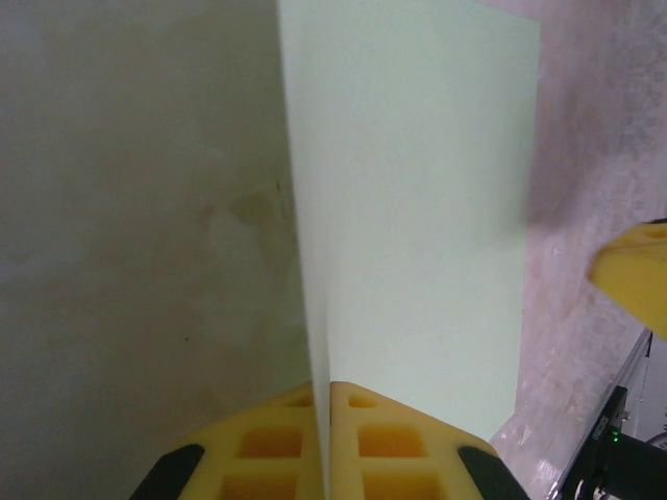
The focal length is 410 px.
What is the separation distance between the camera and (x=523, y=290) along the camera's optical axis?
0.21 m

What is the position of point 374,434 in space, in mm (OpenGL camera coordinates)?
(9, -32, -72)

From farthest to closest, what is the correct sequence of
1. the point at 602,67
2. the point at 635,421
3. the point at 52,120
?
the point at 635,421, the point at 602,67, the point at 52,120

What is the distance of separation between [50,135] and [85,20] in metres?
0.02

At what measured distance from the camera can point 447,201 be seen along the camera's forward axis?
0.477 feet

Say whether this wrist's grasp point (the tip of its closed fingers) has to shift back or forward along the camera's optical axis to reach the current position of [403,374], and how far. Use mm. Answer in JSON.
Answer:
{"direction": "forward", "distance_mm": 50}

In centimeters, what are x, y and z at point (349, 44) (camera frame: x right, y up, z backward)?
(0.6, 5.2, -10.1)

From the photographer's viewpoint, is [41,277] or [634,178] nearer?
[41,277]

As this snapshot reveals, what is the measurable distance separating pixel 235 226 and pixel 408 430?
0.05 m

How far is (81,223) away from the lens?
0.07 metres

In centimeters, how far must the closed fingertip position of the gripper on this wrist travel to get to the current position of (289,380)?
1.5

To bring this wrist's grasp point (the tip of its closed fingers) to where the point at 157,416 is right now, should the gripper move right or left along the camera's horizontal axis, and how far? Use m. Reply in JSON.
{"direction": "left", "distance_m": 0.034}

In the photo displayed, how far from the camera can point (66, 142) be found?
62 millimetres

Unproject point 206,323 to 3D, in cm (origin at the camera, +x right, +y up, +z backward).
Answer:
(-2.5, -1.4, -8.5)

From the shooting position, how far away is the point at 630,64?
283 millimetres

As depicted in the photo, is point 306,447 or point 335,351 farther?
point 335,351

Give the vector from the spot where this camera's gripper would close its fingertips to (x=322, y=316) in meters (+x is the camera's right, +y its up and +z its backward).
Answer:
(-0.002, 0.018, -0.016)

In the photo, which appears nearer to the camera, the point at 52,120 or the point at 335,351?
the point at 52,120

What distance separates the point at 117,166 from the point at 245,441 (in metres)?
0.05

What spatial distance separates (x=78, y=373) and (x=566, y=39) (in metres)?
0.24

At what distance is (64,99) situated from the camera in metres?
0.06

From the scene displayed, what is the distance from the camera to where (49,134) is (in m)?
0.06

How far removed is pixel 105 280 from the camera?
2.74 inches

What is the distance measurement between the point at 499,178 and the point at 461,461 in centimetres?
13.8

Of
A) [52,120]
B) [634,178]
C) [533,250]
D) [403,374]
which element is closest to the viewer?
[52,120]

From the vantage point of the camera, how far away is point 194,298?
3.22 inches

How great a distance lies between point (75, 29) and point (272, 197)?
0.148 ft
